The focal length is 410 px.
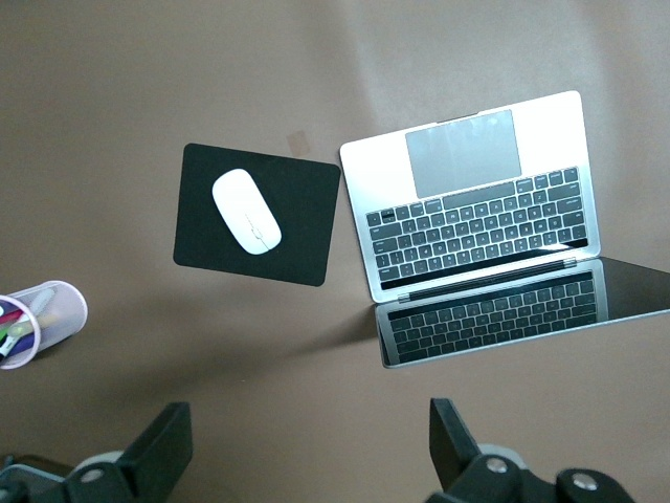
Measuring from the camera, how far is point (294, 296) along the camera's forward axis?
547 millimetres

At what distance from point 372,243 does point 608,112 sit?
335mm

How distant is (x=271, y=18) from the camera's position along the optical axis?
0.498 meters

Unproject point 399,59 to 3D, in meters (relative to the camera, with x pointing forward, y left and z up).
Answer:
(0.499, -0.076, 0.243)

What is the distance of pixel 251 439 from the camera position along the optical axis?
0.579m

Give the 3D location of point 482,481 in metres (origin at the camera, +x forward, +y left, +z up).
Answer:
(0.098, -0.035, -0.055)

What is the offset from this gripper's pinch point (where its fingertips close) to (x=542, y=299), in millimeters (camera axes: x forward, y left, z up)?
(262, -226, 17)

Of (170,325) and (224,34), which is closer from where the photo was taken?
(224,34)

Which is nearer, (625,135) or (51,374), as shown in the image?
(625,135)

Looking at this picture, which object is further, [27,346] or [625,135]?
[625,135]

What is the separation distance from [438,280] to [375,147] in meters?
0.189

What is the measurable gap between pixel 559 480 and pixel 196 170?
20.40 inches

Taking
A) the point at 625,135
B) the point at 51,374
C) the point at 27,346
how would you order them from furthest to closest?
the point at 51,374
the point at 625,135
the point at 27,346

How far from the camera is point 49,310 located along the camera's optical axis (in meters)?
0.506

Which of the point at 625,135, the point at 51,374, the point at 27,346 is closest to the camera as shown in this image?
the point at 27,346

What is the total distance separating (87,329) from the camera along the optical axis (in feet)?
1.852

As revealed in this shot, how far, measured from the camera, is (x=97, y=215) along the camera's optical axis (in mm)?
541

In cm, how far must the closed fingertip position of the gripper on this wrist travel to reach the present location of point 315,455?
47.2

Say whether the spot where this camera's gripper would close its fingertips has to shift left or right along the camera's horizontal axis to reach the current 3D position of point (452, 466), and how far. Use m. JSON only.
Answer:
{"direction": "right", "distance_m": 0.044}

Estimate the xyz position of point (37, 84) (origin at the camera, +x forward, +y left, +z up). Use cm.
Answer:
(51.9, 38.8, 22.1)

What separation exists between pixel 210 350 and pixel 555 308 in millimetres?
431

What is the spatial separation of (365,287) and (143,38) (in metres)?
0.425

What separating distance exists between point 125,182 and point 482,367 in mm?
539

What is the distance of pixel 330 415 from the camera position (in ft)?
1.869

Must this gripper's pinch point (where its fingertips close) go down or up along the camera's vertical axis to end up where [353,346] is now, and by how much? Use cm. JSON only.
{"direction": "down", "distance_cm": 6.1}

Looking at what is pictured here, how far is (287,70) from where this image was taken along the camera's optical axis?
50.6 centimetres

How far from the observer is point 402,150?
0.509 metres
